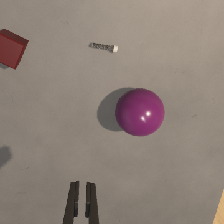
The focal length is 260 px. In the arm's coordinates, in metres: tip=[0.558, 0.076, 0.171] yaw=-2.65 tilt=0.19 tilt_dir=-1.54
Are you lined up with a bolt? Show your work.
Bolt: at (104, 46)
Spot straight below the gripper: (76, 108)
Error right in the image: about 0.022 m
Error up in the image: about 0.061 m
Image right, in the arm's axes = (cos(yaw), sin(yaw)) = (cos(-2.65), sin(-2.65)) = (-0.882, -0.472)
Image up, in the arm's axes = (-sin(yaw), cos(yaw)) = (0.472, -0.882)
Move = error right * image right + error up * image up = 0.022 * (-0.882, -0.472) + 0.061 * (0.472, -0.882) = (0.009, -0.064) m
Target = tip + move = (0.558, 0.076) + (0.009, -0.064) = (0.567, 0.012) m
Distance to move = sqrt(0.009^2 + (-0.064)^2) = 0.065 m
Lined up (within 0.02 m)? 0.065 >= 0.02, so no
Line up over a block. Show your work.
Block: at (9, 48)
Spot straight below the gripper: (76, 108)
Error right in the image: about -0.055 m
Error up in the image: about 0.061 m
Image right, in the arm's axes = (cos(yaw), sin(yaw)) = (cos(-2.65), sin(-2.65)) = (-0.882, -0.472)
Image up, in the arm's axes = (-sin(yaw), cos(yaw)) = (0.472, -0.882)
Move = error right * image right + error up * image up = -0.055 * (-0.882, -0.472) + 0.061 * (0.472, -0.882) = (0.077, -0.028) m
Target = tip + move = (0.558, 0.076) + (0.077, -0.028) = (0.635, 0.048) m
Distance to move = sqrt(0.077^2 + (-0.028)^2) = 0.082 m
Lined up before the move (within 0.02 m)? 0.082 >= 0.02, so no
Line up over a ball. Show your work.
Ball: at (139, 112)
Spot straight below the gripper: (76, 108)
Error right in the image: about 0.049 m
Error up in the image: about 0.016 m
Image right, in the arm's axes = (cos(yaw), sin(yaw)) = (cos(-2.65), sin(-2.65)) = (-0.882, -0.472)
Image up, in the arm's axes = (-sin(yaw), cos(yaw)) = (0.472, -0.882)
Move = error right * image right + error up * image up = 0.049 * (-0.882, -0.472) + 0.016 * (0.472, -0.882) = (-0.036, -0.037) m
Target = tip + move = (0.558, 0.076) + (-0.036, -0.037) = (0.522, 0.039) m
Distance to move = sqrt((-0.036)^2 + (-0.037)^2) = 0.052 m
Lined up before the move (within 0.02 m)? 0.052 >= 0.02, so no
